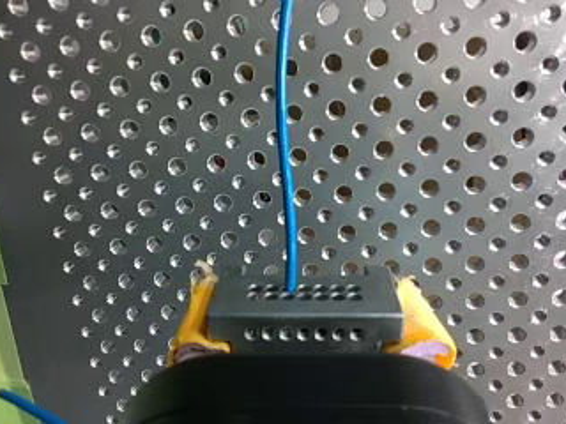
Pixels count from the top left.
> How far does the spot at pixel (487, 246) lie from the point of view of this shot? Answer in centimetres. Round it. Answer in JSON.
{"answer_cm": 25}
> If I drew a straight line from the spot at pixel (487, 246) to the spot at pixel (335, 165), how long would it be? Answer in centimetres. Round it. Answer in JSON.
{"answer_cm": 8}
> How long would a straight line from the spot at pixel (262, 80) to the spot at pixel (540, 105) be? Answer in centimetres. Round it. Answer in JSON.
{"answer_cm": 12}
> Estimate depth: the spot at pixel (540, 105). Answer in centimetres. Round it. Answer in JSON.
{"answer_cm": 23}
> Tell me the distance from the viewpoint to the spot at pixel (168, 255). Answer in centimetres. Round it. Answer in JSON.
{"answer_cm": 28}
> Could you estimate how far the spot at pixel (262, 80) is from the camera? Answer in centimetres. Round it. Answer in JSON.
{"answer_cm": 24}
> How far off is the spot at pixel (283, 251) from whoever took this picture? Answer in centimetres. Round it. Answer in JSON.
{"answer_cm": 27}
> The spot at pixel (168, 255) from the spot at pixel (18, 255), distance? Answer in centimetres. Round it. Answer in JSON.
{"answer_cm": 8}
